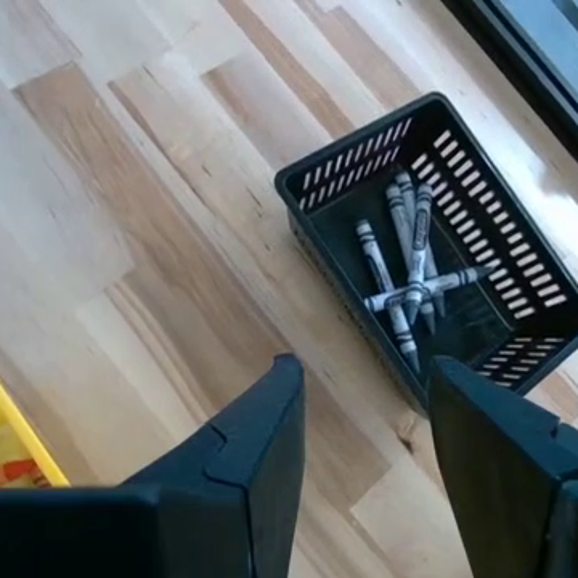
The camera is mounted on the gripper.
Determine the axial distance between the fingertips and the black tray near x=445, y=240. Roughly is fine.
8 inches.
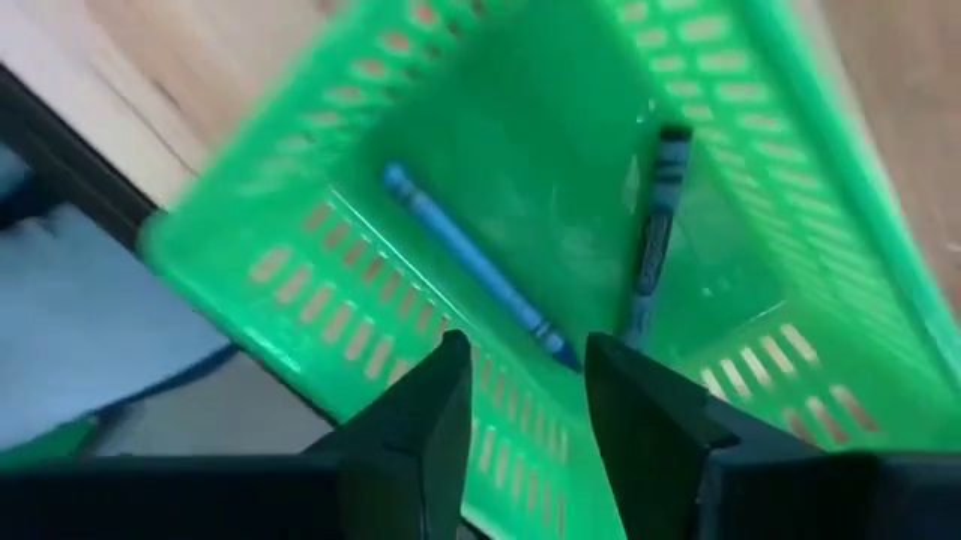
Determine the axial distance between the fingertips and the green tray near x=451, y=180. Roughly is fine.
2 inches.
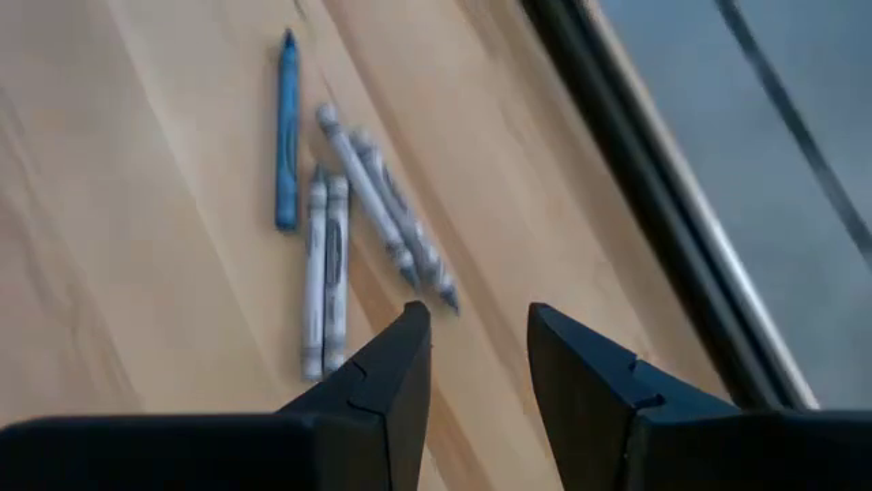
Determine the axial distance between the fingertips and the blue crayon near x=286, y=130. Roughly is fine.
4 inches.
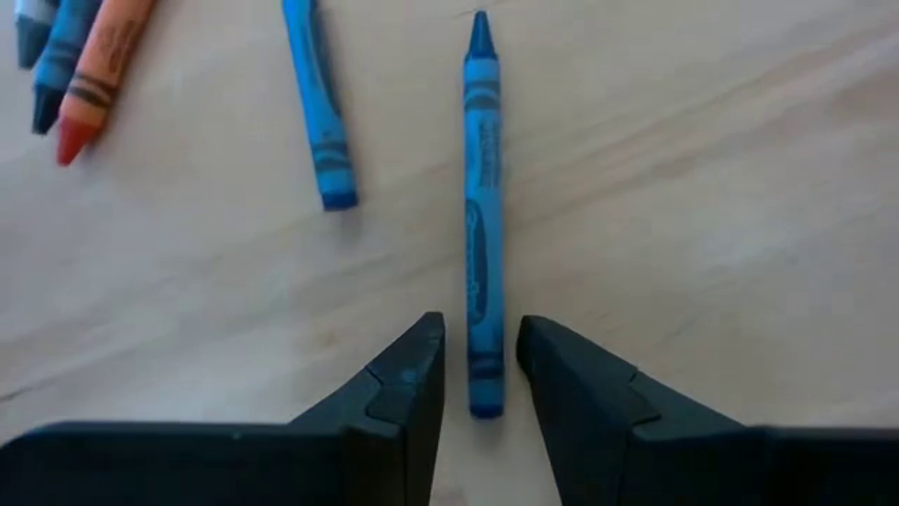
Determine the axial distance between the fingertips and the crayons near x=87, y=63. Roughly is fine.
1 inch.
